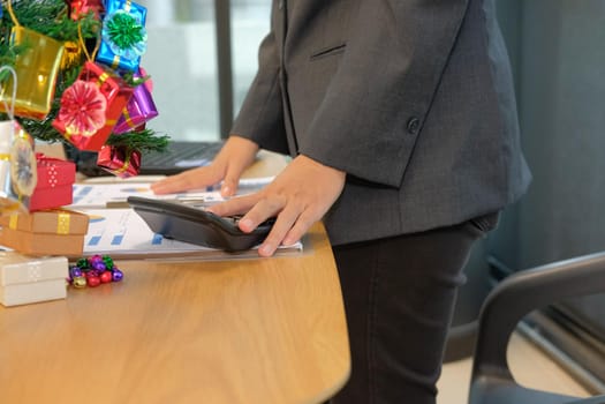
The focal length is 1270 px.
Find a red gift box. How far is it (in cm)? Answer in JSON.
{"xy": [112, 110], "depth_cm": 132.5}
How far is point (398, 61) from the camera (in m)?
1.627
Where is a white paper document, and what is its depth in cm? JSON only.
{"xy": [142, 188], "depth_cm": 195.2}
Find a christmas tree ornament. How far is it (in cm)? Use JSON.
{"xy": [92, 106], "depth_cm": 131.6}
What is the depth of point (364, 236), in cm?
168.6
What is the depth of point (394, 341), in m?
1.718
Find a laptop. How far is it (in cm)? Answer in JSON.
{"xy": [179, 157], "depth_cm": 233.3}
